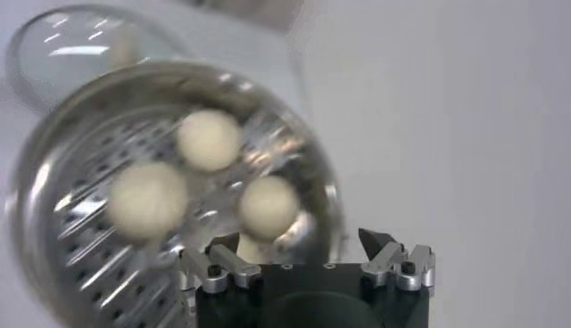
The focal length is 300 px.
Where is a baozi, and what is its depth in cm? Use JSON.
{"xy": [148, 198], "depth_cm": 26.1}
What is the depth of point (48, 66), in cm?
47.6
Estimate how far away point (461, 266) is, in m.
0.42
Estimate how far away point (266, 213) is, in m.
0.32
